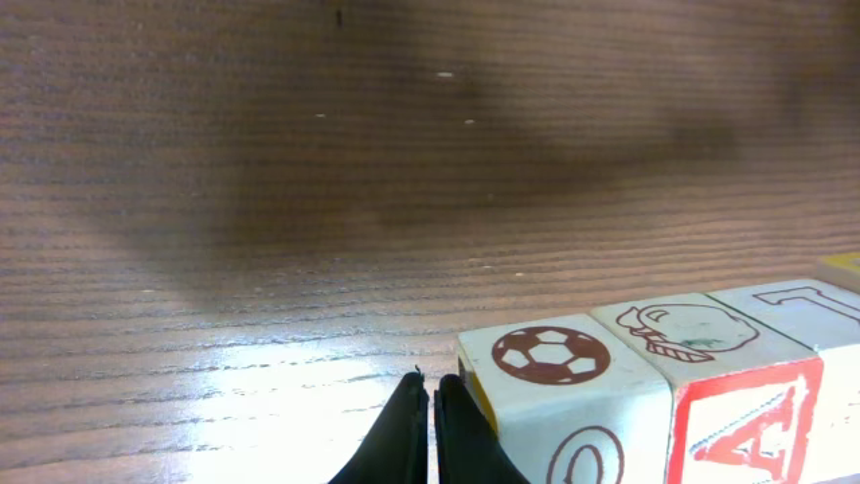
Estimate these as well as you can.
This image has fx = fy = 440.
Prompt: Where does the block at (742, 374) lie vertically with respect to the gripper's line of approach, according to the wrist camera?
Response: up 1.6 centimetres

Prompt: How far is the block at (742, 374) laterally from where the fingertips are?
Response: right 5.8 centimetres

